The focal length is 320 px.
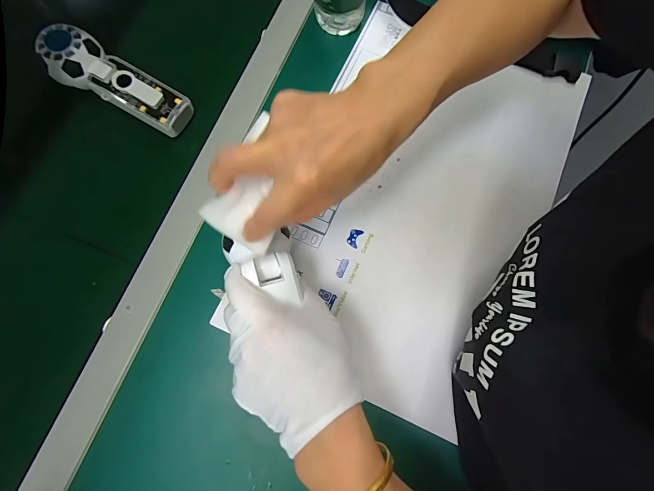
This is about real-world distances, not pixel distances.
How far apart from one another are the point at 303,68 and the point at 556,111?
30.8cm

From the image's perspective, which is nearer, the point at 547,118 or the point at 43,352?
the point at 547,118

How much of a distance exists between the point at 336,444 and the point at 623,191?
220 mm

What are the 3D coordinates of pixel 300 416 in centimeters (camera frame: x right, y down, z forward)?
(-1.8, 11.2, 21.0)

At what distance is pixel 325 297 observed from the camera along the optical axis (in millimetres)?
331

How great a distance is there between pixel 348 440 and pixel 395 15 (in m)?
0.467

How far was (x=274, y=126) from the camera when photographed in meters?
0.206

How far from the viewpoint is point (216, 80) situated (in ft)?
1.670

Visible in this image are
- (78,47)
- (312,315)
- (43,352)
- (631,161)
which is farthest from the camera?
(43,352)

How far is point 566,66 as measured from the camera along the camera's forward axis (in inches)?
14.83

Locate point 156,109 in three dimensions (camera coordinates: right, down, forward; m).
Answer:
(-0.190, -0.152, 0.360)

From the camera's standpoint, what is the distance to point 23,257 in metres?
0.504

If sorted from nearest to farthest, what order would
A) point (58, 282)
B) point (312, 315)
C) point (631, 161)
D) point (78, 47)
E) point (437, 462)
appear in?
point (631, 161) < point (312, 315) < point (437, 462) < point (78, 47) < point (58, 282)

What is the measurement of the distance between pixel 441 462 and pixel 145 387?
39.5 centimetres

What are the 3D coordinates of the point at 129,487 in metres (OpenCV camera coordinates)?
(-0.212, 0.259, 0.344)

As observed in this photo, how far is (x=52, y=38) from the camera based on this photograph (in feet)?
1.132

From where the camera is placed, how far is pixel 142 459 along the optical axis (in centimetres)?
38.3

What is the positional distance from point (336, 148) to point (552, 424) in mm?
186

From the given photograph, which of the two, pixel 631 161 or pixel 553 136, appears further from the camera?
pixel 553 136

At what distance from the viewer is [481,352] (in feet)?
0.651

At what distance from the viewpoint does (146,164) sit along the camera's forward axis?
501 millimetres

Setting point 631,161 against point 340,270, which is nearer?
point 631,161

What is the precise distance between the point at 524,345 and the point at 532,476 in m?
0.063
